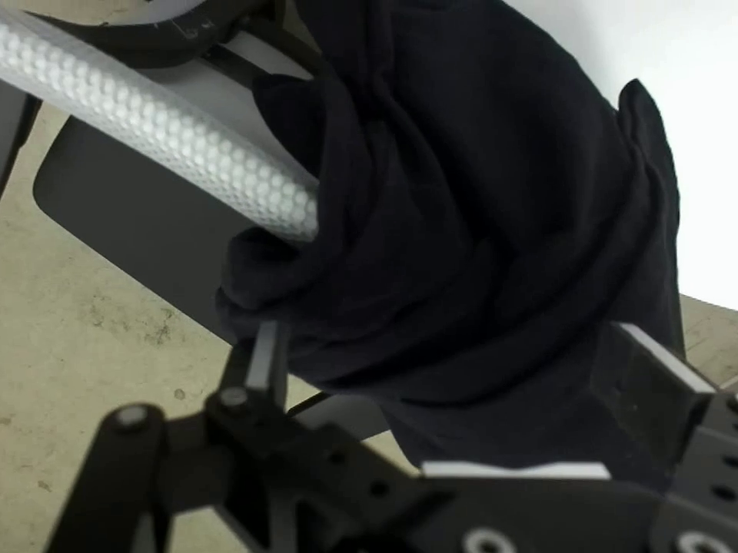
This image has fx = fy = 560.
Measured from the camera, the spot at (115,118) is 17 centimetres away.
Measured from the camera, the spot at (298,316) is 18 centimetres away.
Measured from the camera, the spot at (389,508) is 8 centimetres away.
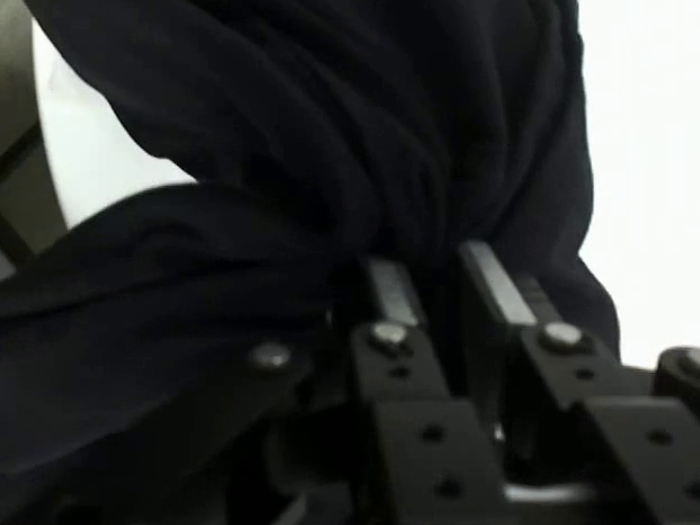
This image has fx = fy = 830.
Measured from the camera, the spot at (170,97) is 17 centimetres away.
Measured from the camera, the spot at (617,377) is 13 centimetres away.
Measured from the camera, the spot at (599,402) is 11 centimetres away.
